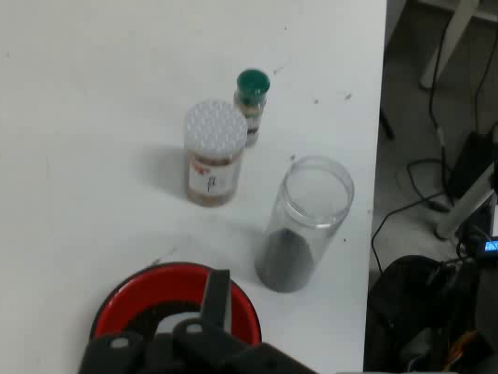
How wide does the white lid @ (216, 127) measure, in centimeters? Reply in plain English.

The real width of the white lid @ (216, 127) is roughly 6.2cm.

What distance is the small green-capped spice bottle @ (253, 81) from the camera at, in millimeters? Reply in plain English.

The estimated depth of the small green-capped spice bottle @ (253, 81) from the camera is 618mm.

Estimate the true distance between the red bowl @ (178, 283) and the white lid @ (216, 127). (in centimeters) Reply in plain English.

The Euclidean distance from the red bowl @ (178, 283) to the white lid @ (216, 127) measures 16.0cm.

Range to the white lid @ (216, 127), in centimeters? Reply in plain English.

The white lid @ (216, 127) appears at a camera distance of 56.2cm.

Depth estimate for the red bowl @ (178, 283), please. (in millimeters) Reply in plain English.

Measured from the camera, the red bowl @ (178, 283) is 563mm away.

